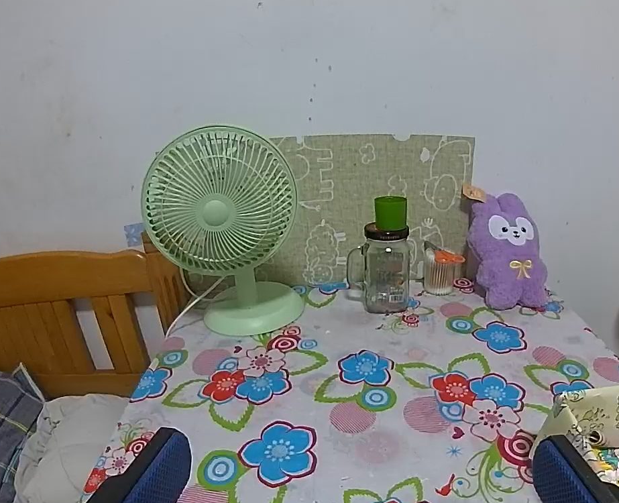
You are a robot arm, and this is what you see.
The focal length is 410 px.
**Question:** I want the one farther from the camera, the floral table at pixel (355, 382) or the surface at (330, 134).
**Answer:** the surface at (330, 134)

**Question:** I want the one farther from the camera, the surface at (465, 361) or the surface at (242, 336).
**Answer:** the surface at (242, 336)

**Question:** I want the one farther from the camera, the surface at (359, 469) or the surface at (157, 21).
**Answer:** the surface at (157, 21)

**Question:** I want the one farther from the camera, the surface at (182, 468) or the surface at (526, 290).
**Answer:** the surface at (526, 290)

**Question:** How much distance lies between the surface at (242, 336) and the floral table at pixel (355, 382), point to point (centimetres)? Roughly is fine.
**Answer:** ~22 centimeters

